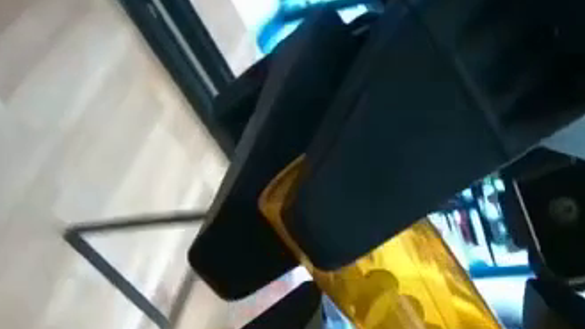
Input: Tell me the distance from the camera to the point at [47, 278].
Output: I'd say 18.3 inches.
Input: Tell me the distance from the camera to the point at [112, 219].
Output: I'd say 21.0 inches.
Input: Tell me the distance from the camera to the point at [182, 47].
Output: I'd say 25.2 inches.
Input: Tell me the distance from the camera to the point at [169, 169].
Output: I'd say 24.1 inches.
